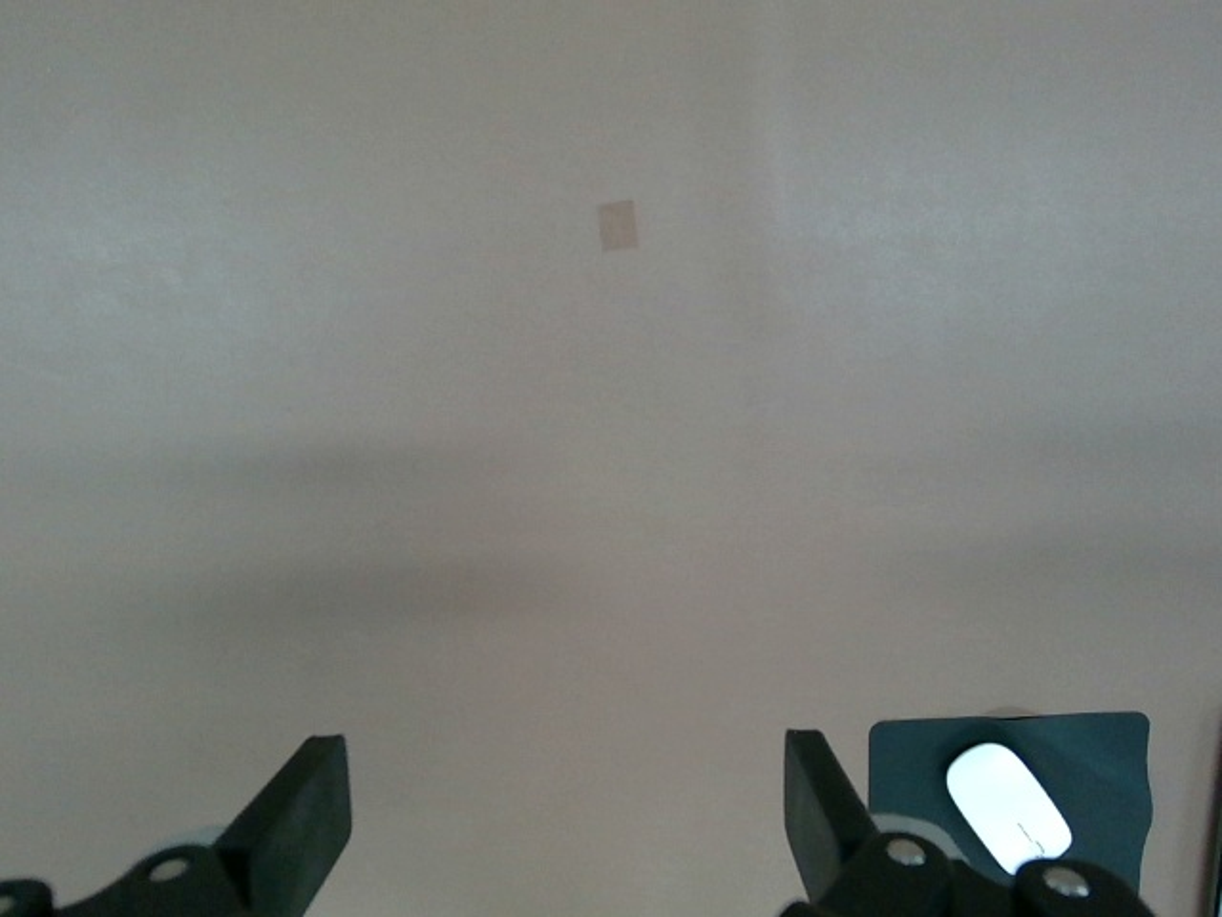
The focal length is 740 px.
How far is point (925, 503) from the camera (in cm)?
50.9
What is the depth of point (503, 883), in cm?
56.2
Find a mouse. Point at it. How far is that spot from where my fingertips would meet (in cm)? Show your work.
Where the fingertips would meet: pixel (570, 746), depth ≈ 16.4 cm
Mouse: pixel (1007, 807), depth ≈ 53.0 cm
Forward = object depth - fingertip depth = 53.0 - 16.4 = 36.6 cm
Right of the fingertips ≈ 29.2 cm
Down from the fingertips ≈ 18.4 cm
Distance = √(forward² + right² + down²) = √(36.6² + 29.2² + 18.4²) = 50.3 cm
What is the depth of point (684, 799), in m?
0.548
